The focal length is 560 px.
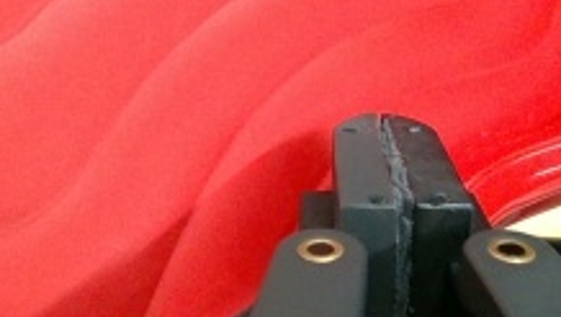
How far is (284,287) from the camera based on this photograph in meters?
0.068

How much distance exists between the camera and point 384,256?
82mm

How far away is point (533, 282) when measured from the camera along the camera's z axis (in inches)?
2.60

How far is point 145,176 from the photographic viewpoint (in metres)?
0.126

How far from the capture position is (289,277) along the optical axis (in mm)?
70

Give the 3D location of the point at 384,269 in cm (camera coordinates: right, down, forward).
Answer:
(1.6, 1.6, 8.2)

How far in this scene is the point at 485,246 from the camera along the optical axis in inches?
2.93

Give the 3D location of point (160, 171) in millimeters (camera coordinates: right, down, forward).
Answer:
(-27, 3, 128)

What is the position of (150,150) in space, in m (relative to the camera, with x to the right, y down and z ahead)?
(-0.029, -0.002, 0.130)

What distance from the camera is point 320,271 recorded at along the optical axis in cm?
7.1

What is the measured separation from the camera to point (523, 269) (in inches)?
2.71

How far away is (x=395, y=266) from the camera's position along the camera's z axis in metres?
0.082
